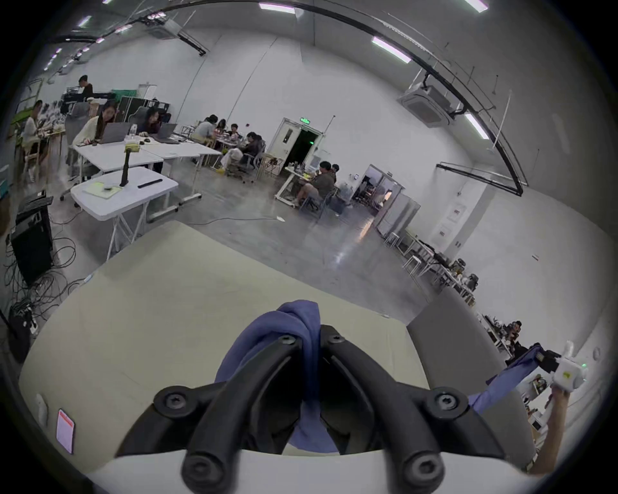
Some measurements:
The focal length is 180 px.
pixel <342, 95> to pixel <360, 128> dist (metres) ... 1.35
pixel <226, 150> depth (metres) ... 3.67
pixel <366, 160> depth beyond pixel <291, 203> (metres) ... 1.76
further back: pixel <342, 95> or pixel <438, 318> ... pixel <342, 95>
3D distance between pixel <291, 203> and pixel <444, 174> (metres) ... 6.31
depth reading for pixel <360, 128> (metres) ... 5.30
